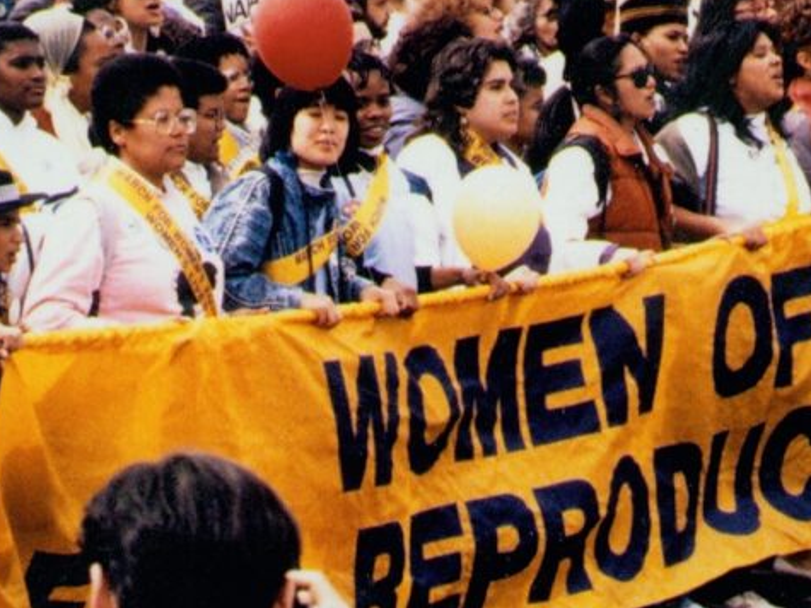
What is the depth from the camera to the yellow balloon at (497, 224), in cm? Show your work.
Edge pixels: (499, 162), (499, 273)
True size across the line of sight ~ 28.5 cm
Size in the image = 273 - 162 = 111 px
Focal length ~ 3050 px
Depth = focal length * true size / size in the image = 3050 * 28.5 / 111 = 783.1 cm
